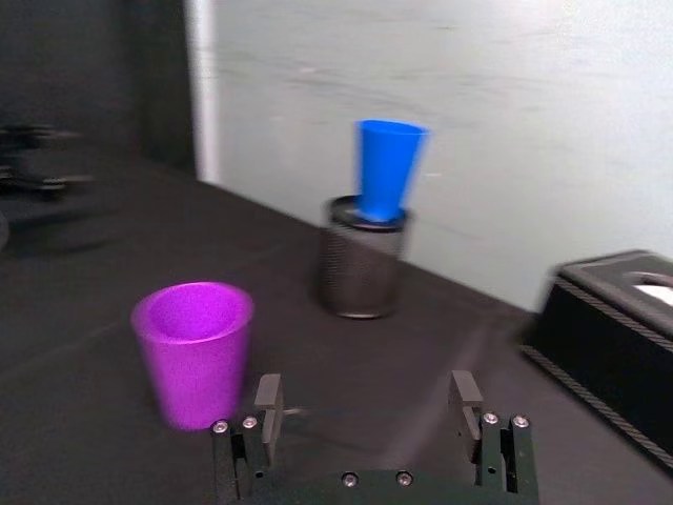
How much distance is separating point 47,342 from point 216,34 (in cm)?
88.0

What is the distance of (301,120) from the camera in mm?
898

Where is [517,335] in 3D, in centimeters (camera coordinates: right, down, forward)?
(17.8, 8.0, 40.4)

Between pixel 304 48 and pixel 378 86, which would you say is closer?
pixel 378 86

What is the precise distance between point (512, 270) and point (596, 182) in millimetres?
191

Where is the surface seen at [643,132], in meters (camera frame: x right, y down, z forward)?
(0.403, -0.159, 0.538)

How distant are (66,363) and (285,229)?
316 millimetres

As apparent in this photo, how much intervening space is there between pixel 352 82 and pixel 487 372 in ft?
2.03

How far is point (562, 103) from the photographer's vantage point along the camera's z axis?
0.58m

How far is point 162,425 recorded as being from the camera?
10.77 inches

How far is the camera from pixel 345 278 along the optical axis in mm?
391

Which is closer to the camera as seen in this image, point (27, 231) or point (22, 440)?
point (22, 440)

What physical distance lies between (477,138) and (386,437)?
1.768ft

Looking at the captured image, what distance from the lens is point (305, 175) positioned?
940mm

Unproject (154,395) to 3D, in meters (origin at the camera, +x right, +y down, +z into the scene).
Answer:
(-0.130, 0.102, 0.295)

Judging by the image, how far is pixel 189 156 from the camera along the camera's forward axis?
3.473ft

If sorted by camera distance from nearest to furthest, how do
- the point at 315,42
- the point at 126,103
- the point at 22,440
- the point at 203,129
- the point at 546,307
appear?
the point at 22,440 < the point at 546,307 < the point at 315,42 < the point at 126,103 < the point at 203,129

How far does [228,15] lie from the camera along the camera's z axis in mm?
938

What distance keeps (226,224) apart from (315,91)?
0.42 meters

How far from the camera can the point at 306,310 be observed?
0.41 metres

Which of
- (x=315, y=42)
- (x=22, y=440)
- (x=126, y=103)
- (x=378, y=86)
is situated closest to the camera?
(x=22, y=440)

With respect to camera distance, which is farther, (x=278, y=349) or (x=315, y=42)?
(x=315, y=42)

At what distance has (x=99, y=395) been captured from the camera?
290 millimetres
